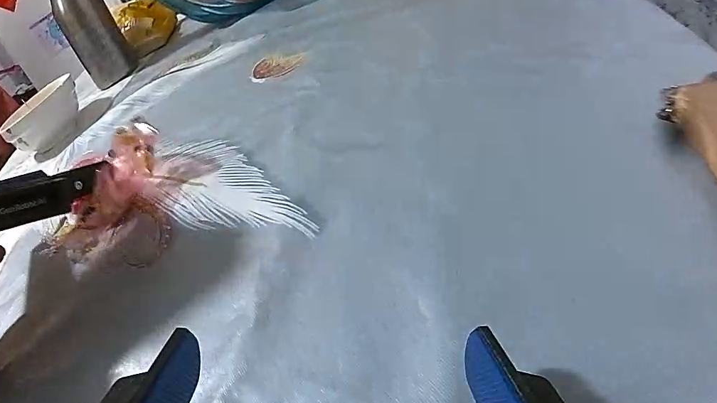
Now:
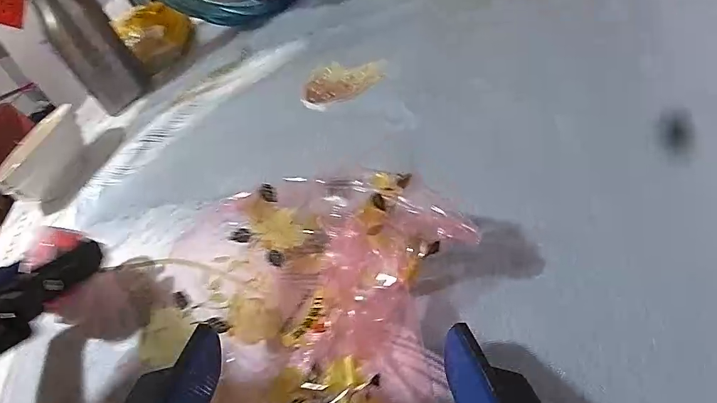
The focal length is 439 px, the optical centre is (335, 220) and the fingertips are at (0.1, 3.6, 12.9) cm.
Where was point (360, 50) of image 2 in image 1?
[301, 44]
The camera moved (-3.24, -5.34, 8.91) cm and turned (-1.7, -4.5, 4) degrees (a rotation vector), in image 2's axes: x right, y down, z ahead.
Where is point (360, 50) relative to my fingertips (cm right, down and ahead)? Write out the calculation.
In image 1: (301, 44)
Lens distortion: too large to triangulate
Estimated depth ~ 28.3 cm
Right of the camera ~ 1.7 cm
Down from the camera ~ -11.6 cm
Offset = (right, down, depth) - fingertips = (1.7, -11.6, 28.3) - (0.1, 3.6, 12.9) = (1.6, -15.2, 15.4) cm
Between the fingers? no
